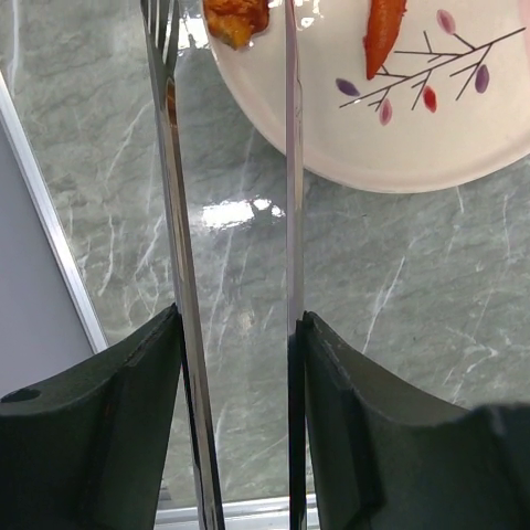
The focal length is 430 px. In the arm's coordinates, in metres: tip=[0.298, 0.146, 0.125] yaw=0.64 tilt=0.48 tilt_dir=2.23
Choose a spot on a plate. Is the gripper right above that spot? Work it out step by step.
Plate: at (483, 77)
Where the gripper would land: (253, 220)
Error right in the picture ≈ 0.115 m
Error up in the picture ≈ 0.079 m
Picture right, in the arm's axes = (cos(yaw), sin(yaw)) = (cos(0.64), sin(0.64)) = (0.802, 0.597)
Picture up, in the arm's axes = (-sin(yaw), cos(yaw)) = (-0.597, 0.802)
Move = error right · picture right + error up · picture up = 0.115 · (0.802, 0.597) + 0.079 · (-0.597, 0.802) = (0.045, 0.132) m
New position = tip + move = (0.298, 0.146) + (0.045, 0.132) = (0.343, 0.278) m
Distance to move = √(0.045² + 0.132²) = 0.139 m
Lined up (within 0.02 m)? 0.139 ≥ 0.02, so no
